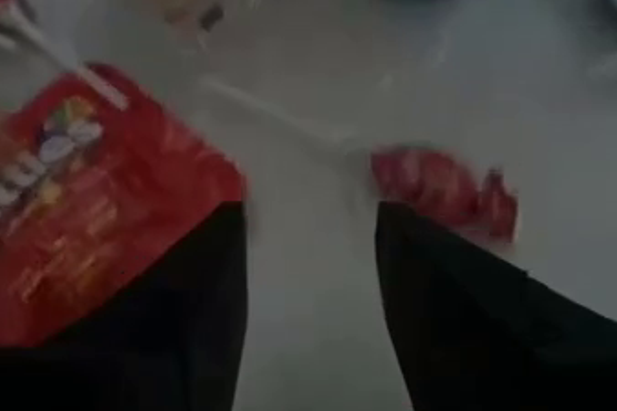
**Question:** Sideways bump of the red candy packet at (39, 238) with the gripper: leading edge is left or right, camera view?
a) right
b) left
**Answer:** b)

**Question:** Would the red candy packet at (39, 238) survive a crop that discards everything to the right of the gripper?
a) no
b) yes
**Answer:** b)

